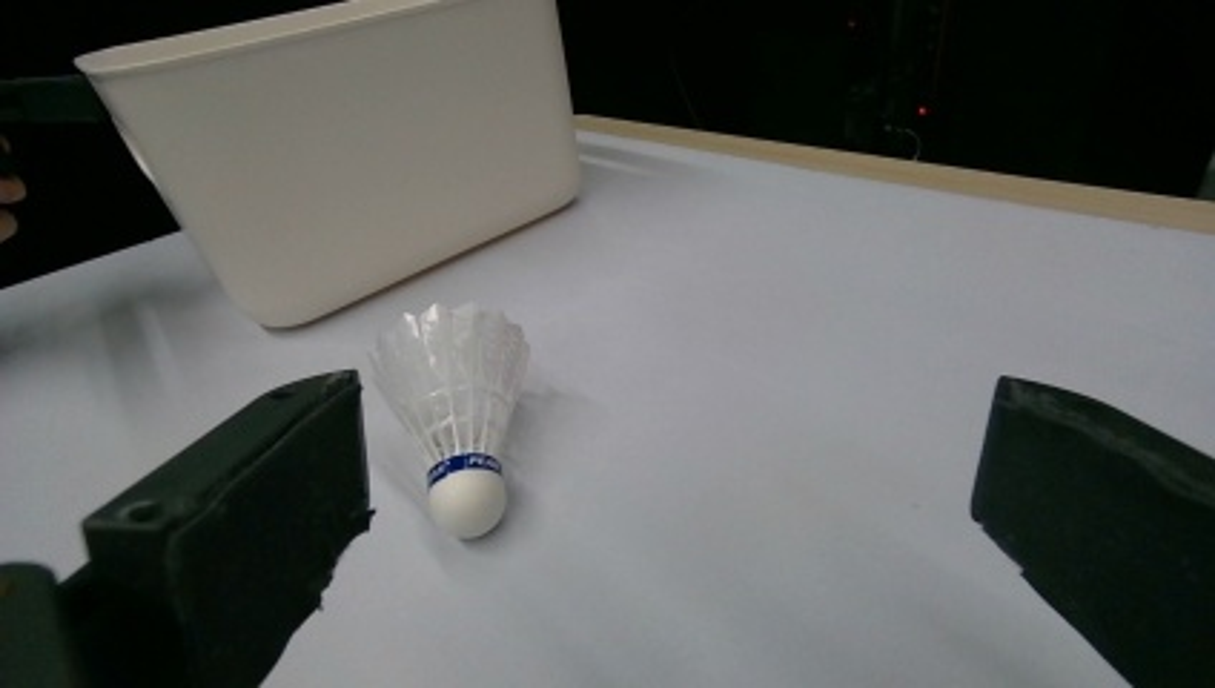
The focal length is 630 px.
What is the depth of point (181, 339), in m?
0.377
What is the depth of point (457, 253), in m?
0.403
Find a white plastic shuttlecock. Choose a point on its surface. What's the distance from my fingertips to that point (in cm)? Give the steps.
Where the fingertips would meet: pixel (655, 380), depth ~ 11.2 cm
White plastic shuttlecock: pixel (448, 359), depth ~ 23.0 cm
Ahead = object depth - fingertip depth = 23.0 - 11.2 = 11.8 cm
Right of the fingertips ~ -6.7 cm
Down from the fingertips ~ -0.1 cm
Straight-line distance = sqrt(ahead**2 + right**2 + down**2) = sqrt(11.8**2 + (-6.7)**2 + (-0.1)**2) = 13.6 cm
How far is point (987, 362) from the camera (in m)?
0.246
